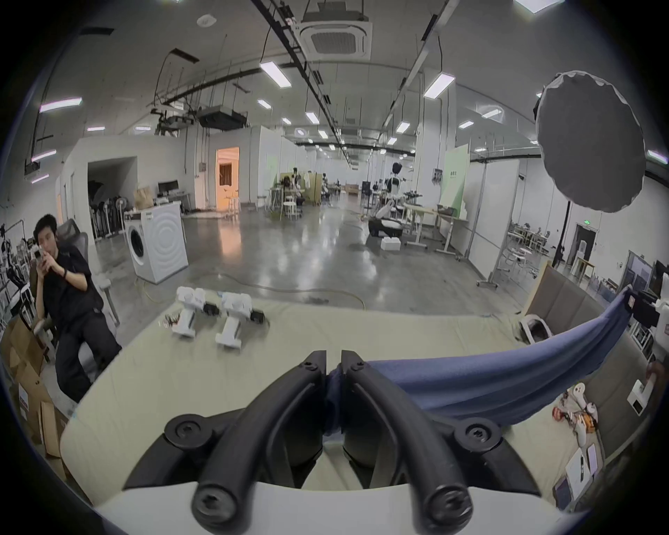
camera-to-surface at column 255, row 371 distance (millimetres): 539
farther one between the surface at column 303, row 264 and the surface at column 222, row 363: surface at column 303, row 264
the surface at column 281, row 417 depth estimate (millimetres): 56
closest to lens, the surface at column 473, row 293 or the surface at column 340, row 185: surface at column 473, row 293
